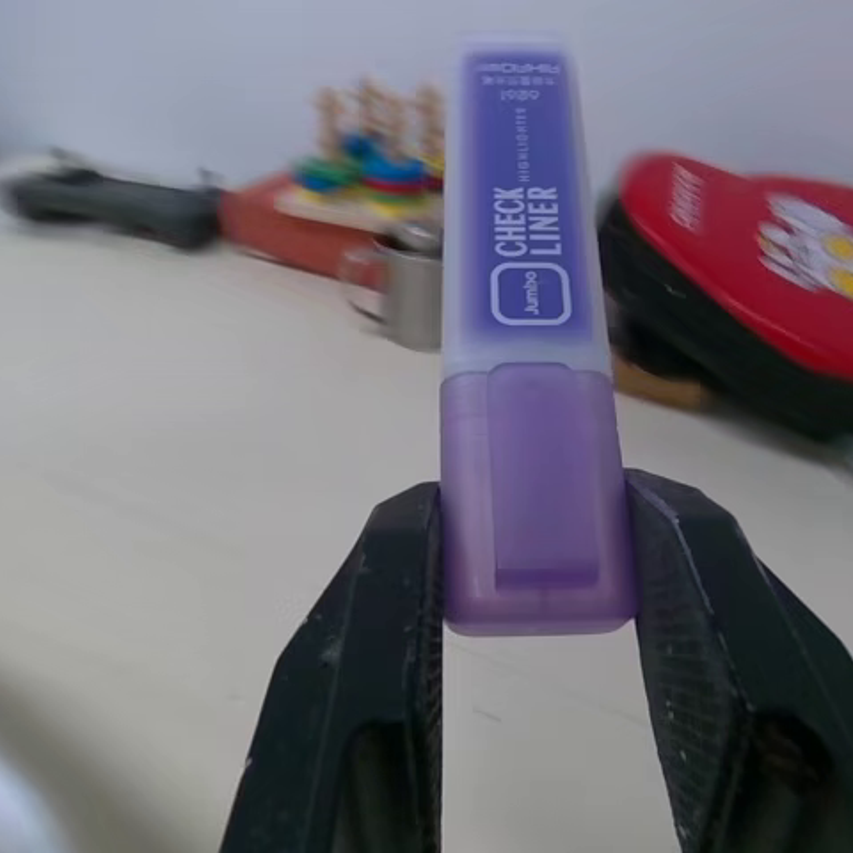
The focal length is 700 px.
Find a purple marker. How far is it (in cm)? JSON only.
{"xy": [526, 340], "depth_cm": 10.5}
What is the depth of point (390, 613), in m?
0.07
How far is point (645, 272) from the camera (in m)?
0.44
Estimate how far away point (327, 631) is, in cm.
6.7
